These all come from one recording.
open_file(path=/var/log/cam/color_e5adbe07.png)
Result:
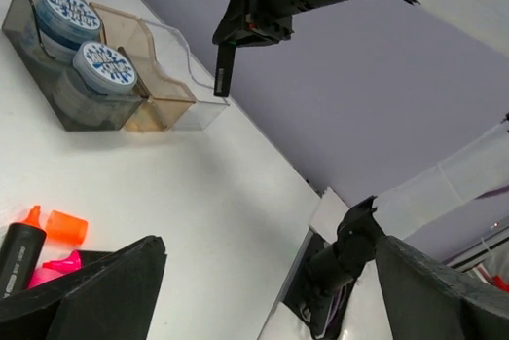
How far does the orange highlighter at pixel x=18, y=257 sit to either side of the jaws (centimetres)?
left by 19.7 cm
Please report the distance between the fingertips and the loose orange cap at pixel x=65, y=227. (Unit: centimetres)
26.0 cm
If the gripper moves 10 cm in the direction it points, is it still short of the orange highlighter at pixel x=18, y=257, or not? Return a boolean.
false
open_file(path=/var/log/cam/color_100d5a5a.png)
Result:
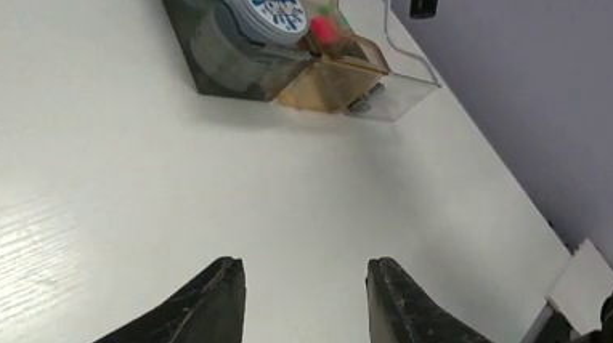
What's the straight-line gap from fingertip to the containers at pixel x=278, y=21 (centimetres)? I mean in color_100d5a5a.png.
33.1 cm
